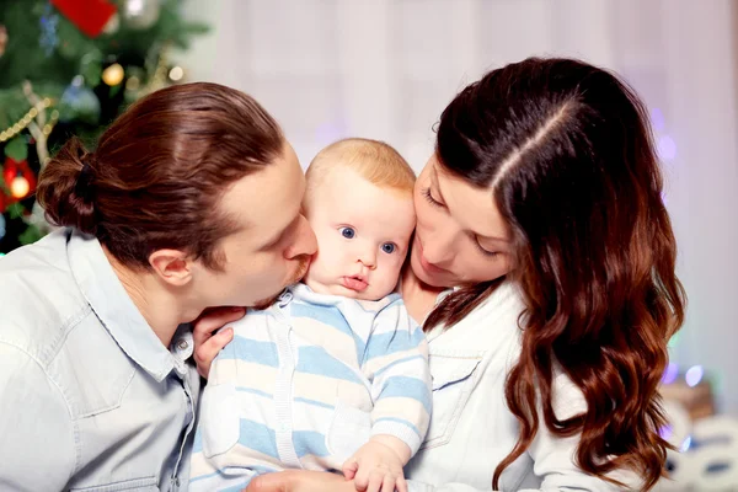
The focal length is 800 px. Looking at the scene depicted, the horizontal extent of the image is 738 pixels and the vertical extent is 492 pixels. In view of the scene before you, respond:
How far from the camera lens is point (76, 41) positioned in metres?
3.25

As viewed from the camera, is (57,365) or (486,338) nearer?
(57,365)

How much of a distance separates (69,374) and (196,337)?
1.17 ft

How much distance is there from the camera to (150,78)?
3.43m

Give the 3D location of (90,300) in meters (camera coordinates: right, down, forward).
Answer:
(-0.54, 0.11, 1.54)

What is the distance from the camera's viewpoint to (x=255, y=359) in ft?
5.53

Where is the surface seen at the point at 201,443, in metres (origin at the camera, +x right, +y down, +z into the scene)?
(-0.36, 0.43, 1.73)

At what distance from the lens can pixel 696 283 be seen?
4172 mm

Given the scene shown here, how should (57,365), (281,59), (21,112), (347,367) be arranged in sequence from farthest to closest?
(281,59)
(21,112)
(347,367)
(57,365)

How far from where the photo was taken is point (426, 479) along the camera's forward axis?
5.81 feet

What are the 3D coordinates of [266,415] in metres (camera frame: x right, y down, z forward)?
(-0.21, 0.35, 1.63)

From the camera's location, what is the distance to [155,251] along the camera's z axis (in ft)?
5.01

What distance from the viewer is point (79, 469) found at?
4.86 ft

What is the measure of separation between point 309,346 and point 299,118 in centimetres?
267

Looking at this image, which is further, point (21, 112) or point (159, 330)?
point (21, 112)

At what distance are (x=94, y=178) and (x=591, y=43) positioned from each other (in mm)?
3265

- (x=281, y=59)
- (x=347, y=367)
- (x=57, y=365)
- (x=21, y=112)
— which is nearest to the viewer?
(x=57, y=365)

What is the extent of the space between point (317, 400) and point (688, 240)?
3.10m

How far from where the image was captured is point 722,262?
416 centimetres

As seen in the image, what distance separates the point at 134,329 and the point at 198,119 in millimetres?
435

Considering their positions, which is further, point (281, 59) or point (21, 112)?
point (281, 59)

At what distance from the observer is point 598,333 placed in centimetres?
167
